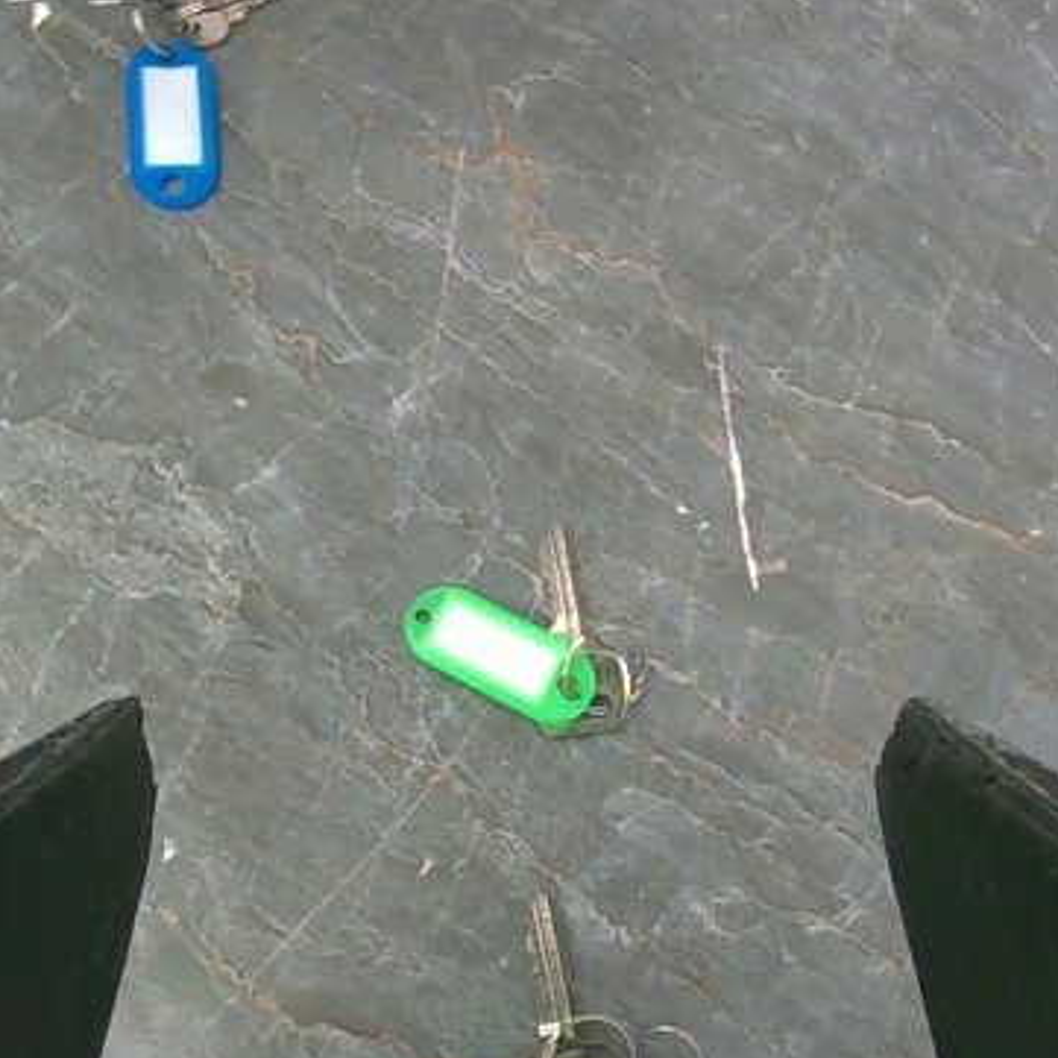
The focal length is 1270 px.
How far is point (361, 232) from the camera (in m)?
0.333
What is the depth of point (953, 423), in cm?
35.5
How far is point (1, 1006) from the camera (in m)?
0.106
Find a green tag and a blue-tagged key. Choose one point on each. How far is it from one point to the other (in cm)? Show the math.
Green tag: at (485, 649), depth: about 30.0 cm
Blue-tagged key: at (174, 121), depth: about 32.5 cm
Difference in the image plane: about 15.7 cm
Depth difference = 32.5 - 30.0 = 2.5 cm
Straight-line distance = sqrt(difference in the image plane^2 + depth difference^2) = sqrt(15.7^2 + 2.5^2) = 15.9 cm
